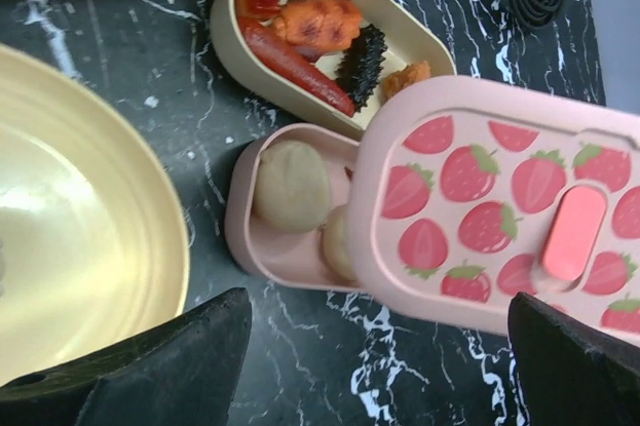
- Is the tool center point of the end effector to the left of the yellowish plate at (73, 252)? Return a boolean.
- False
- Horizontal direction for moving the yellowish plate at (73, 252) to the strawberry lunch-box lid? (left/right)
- Right.
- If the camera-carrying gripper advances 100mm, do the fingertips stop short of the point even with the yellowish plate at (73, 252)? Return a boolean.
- False
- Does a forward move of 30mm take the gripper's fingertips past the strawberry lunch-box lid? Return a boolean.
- False
